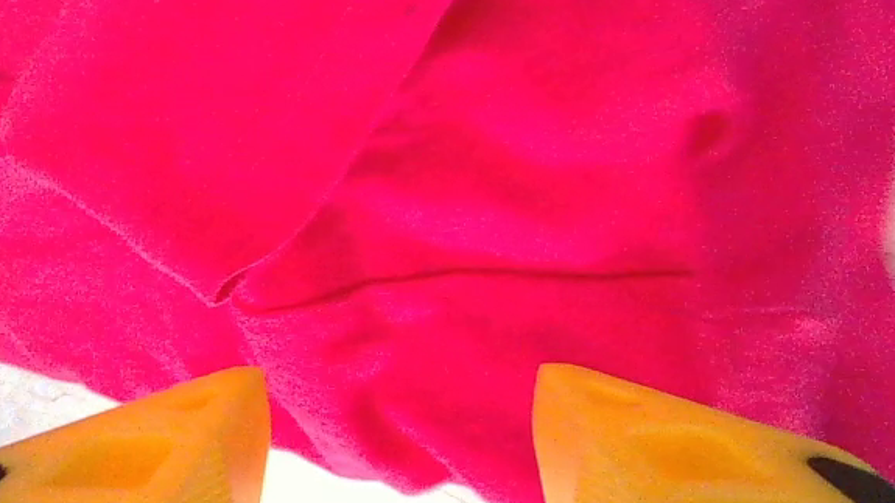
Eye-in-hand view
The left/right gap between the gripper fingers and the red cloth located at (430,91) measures 0.7 cm right.
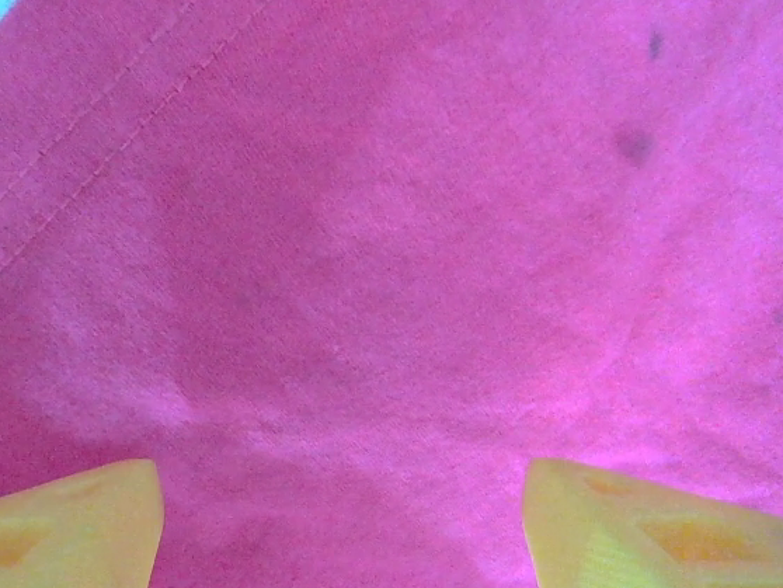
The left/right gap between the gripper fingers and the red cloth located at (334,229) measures 0.1 cm left.
